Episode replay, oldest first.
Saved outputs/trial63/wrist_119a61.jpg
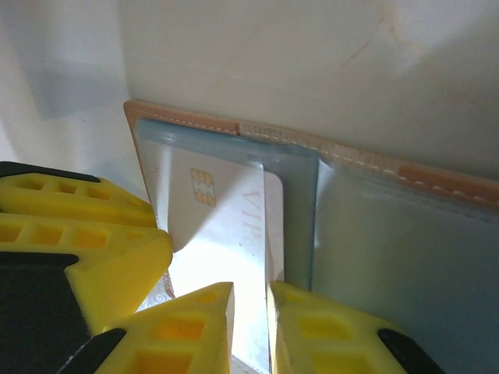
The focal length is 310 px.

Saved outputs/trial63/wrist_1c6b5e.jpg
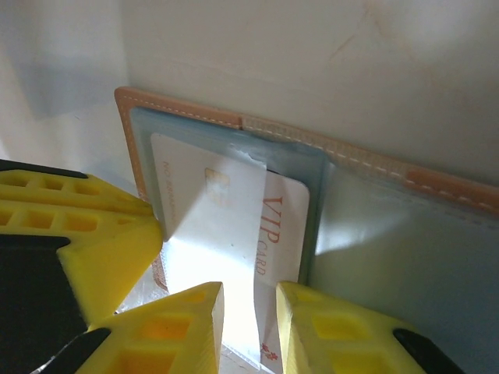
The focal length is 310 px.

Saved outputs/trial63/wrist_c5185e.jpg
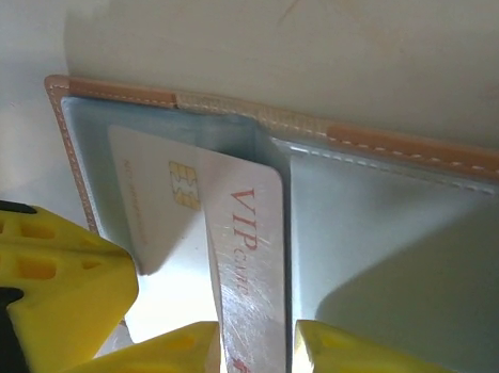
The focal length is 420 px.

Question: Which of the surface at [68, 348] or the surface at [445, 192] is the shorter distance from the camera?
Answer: surface at [445, 192]

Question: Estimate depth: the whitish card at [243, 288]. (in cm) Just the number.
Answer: 10.4

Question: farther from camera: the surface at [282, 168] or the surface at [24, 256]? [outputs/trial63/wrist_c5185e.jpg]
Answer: surface at [24, 256]

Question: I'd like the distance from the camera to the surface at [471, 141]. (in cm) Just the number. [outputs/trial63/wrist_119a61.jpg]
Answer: 5.4

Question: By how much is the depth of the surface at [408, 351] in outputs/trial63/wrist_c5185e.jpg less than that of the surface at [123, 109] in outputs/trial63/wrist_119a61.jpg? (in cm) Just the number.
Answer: 4.1

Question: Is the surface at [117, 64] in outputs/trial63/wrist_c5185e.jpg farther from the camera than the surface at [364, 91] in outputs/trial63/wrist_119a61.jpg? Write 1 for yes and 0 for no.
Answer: 1

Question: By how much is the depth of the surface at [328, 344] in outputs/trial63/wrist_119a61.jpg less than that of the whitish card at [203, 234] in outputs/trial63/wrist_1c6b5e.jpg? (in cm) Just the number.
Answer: 4.6

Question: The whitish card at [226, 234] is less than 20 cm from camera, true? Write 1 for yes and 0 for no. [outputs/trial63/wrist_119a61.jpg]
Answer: 1

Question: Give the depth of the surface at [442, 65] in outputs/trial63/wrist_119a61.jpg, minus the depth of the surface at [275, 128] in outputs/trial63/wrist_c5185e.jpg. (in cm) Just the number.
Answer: -3.4

